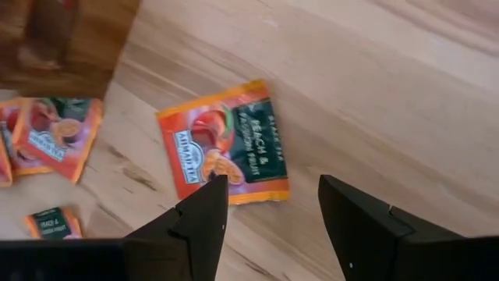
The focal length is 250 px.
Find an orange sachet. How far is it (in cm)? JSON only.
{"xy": [221, 136], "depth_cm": 14.5}
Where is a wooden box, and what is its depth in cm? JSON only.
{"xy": [63, 35], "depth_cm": 13.3}
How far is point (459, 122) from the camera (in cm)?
10.8
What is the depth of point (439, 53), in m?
0.107
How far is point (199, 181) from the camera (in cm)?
15.5
